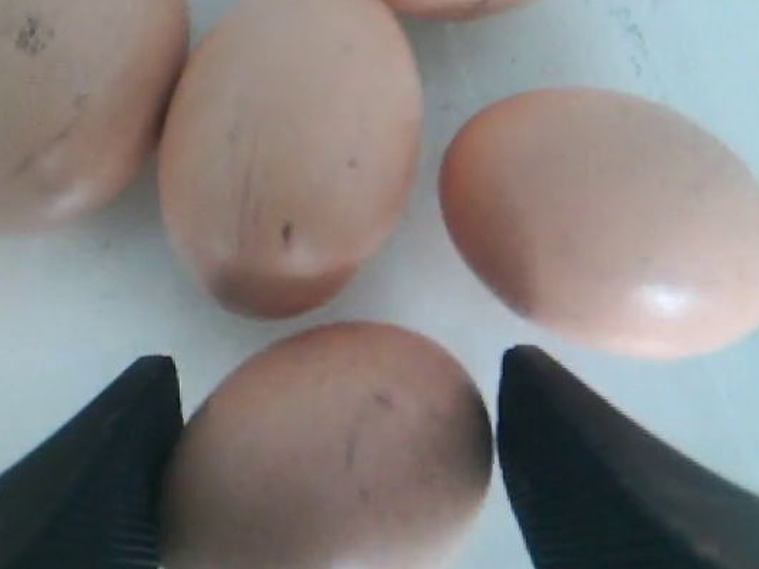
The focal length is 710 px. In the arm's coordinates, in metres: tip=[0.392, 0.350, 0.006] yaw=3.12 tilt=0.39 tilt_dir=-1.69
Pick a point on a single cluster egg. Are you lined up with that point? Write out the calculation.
Single cluster egg: pixel (332, 466)
Going straight down, the gripper lands at: (339, 404)
Offset right in the picture ≈ -0.003 m
Offset up in the picture ≈ -0.001 m
Picture right, in the arm's axes = (cos(yaw), sin(yaw)) = (cos(3.12), sin(3.12)) = (-1.000, 0.022)
Picture up, in the arm's axes = (-sin(yaw), cos(yaw)) = (-0.022, -1.000)
Move = offset right · picture right + offset up · picture up = -0.003 · (-1.000, 0.022) + (-0.001) · (-0.022, -1.000) = (0.003, 0.001) m
Goal = tip + move = (0.392, 0.350) + (0.003, 0.001) = (0.395, 0.351) m
Distance to move = √(0.003² + 0.001²) = 0.003 m
Lined up (within 0.02 m)? 0.003 < 0.02, so yes
